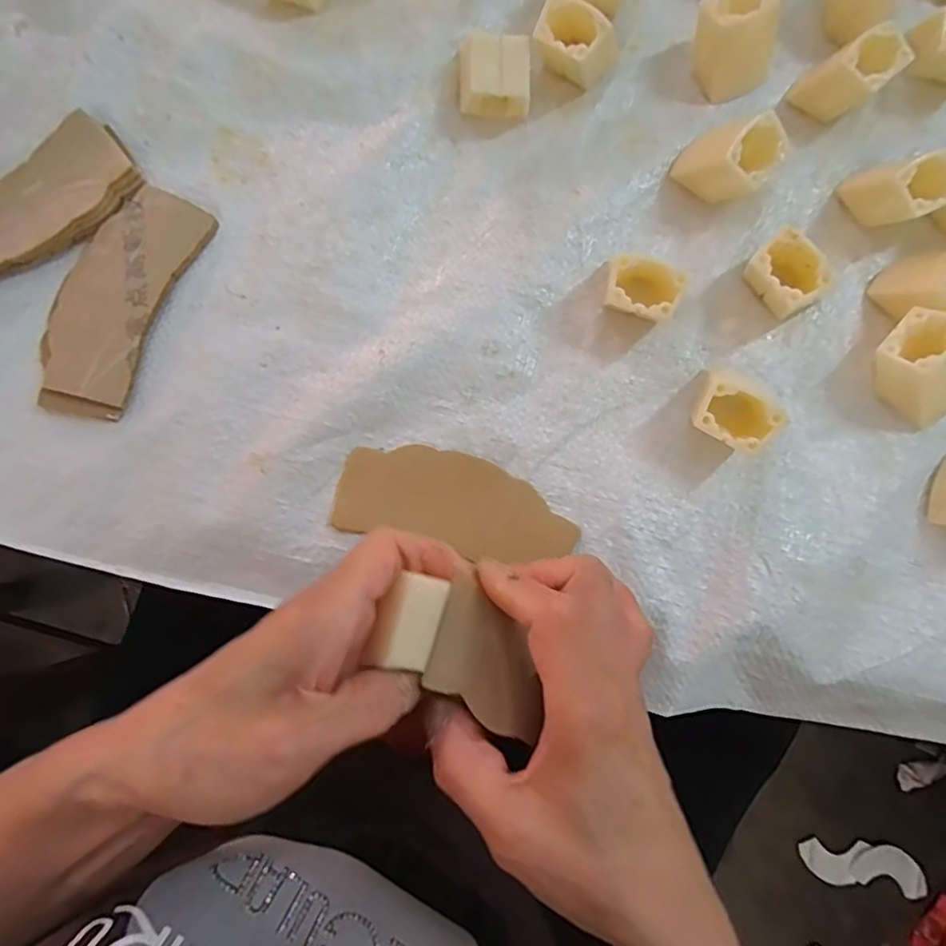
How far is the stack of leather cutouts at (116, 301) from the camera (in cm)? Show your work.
Endpoints: (169, 192), (55, 412)
True size ≈ 12.2 cm
Size in pixels = √((169 - 55)² + (412 - 192)²) = 248 px
Focal length ≈ 610 px
Depth = focal length · true size / size in pixels = 610 · 12.2 / 248 = 30.0 cm
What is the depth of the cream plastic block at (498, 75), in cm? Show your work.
Endpoints: (493, 33), (493, 118)
True size ≈ 4.4 cm
Size in pixels = 118 - 33 = 85 px
Depth = focal length · true size / size in pixels = 610 · 4.4 / 85 = 31.6 cm
